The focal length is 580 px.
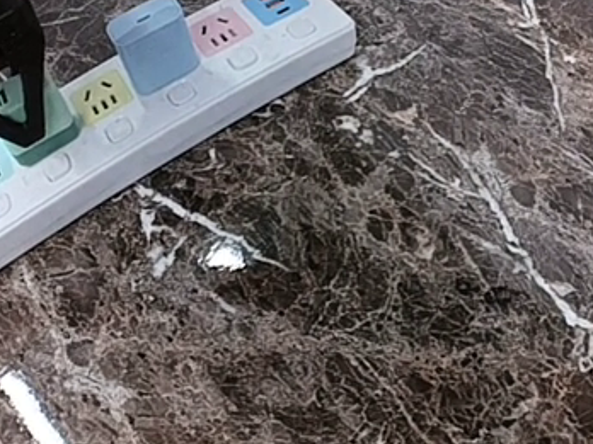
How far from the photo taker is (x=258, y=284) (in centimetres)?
30.4

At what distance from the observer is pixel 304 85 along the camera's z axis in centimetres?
36.2

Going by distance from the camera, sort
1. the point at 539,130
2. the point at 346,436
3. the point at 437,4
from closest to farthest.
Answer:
the point at 346,436 → the point at 539,130 → the point at 437,4

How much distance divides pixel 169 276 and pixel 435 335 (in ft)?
0.469

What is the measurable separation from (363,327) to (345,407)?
0.042 meters

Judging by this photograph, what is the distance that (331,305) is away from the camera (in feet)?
0.966

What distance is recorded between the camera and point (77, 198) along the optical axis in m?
0.316

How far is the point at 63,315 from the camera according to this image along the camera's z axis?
0.306 metres

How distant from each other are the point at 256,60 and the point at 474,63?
0.142 meters

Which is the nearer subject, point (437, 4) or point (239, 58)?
point (239, 58)

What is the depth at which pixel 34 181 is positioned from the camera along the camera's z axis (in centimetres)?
31.3

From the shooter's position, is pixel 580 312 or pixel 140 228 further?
pixel 140 228

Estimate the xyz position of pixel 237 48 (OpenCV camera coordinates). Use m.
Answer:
(-0.036, -0.104, 0.341)

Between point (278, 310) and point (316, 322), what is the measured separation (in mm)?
20

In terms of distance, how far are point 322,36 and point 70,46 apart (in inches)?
7.81

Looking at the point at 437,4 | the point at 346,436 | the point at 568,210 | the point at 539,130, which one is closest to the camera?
the point at 346,436

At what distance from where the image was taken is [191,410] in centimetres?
27.6

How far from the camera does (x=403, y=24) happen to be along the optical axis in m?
0.381

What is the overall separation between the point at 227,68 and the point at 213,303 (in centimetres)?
13.6

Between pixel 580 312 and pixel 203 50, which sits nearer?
pixel 580 312

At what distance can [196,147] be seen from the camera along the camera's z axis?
34.9 cm

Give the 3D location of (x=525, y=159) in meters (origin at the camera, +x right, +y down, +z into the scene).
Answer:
(0.134, -0.036, 0.322)

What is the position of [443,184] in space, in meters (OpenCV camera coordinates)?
(0.082, -0.021, 0.320)
